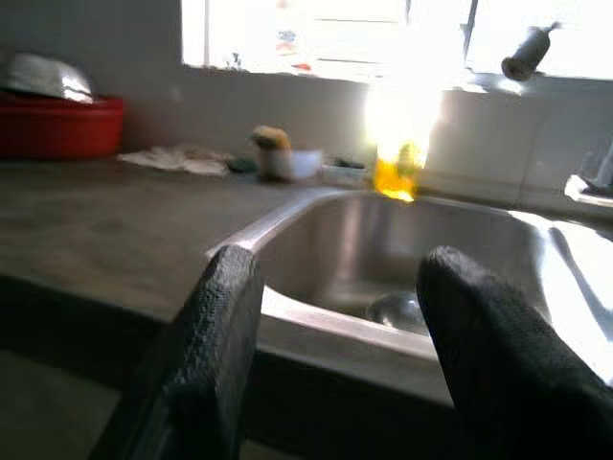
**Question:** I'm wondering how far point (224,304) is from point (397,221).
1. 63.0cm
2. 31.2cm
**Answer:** 1

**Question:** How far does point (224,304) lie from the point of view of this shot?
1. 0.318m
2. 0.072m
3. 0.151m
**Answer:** 2

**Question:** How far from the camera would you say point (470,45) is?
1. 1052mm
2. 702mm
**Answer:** 2

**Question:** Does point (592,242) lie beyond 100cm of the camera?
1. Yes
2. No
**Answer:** 2

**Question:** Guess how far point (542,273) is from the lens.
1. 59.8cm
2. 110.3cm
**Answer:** 1

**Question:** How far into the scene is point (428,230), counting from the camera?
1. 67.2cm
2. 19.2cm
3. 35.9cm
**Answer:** 1

